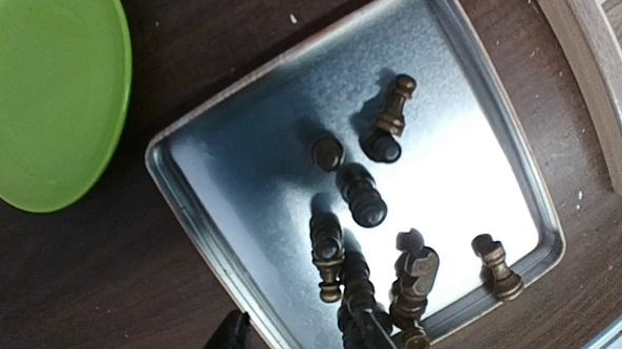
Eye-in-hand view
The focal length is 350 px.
Q: Work out how far the silver metal tray at (231, 166) is from the camera's viewpoint.
A: 0.172 m
Q: left/right distance from the fingertips to the green dish at (45, 73)
A: left by 0.151 m
Q: I'd like the distance from the camera to the green dish at (45, 73).
A: 0.171 m
Q: Operator check: the silver metal tray at (231, 166) left or right of TCP?
A: left
